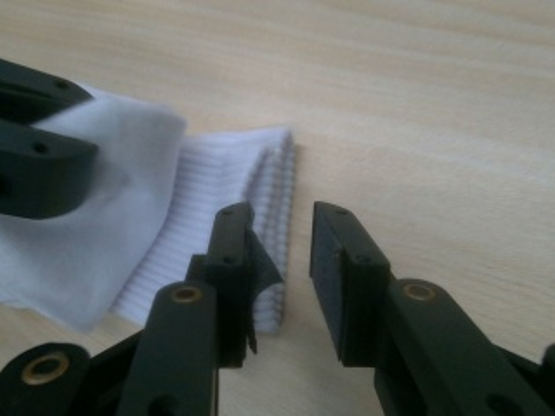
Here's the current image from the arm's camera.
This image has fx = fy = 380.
**what is distance of pixel <425, 96> to the camera
In mm, please.**
132 mm

**distance from camera to pixel <548, 54> in mm?**
124 mm

**Report the point-to-point distance between pixel <18, 259> and pixel <548, 54>. In mm, please.**
176 mm

**Of the two, pixel <75, 130> and pixel <124, 247>, which is closest to the camera?**
pixel <75, 130>

